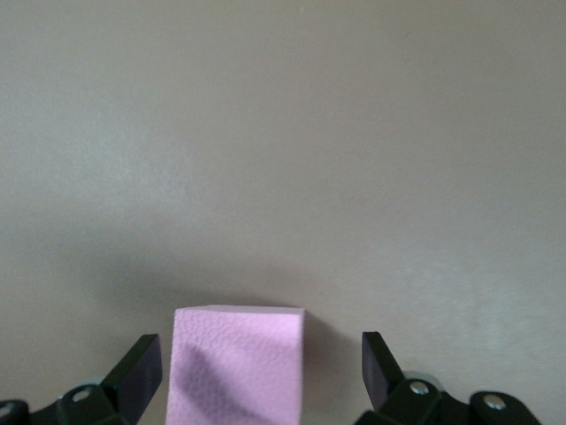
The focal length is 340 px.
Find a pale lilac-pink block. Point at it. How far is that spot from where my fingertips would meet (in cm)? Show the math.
Where the fingertips would meet: at (262, 338), depth ≈ 16.4 cm
Pale lilac-pink block: at (236, 358), depth ≈ 15.8 cm
Ahead = object depth - fingertip depth = 15.8 - 16.4 = -0.6 cm
Right of the fingertips ≈ -1.2 cm
Down from the fingertips ≈ 0.7 cm
Distance = sqrt(ahead^2 + right^2 + down^2) = sqrt((-0.6)^2 + (-1.2)^2 + 0.7^2) = 1.5 cm
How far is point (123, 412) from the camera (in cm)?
11.3
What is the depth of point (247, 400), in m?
0.15
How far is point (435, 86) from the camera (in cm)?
23.7
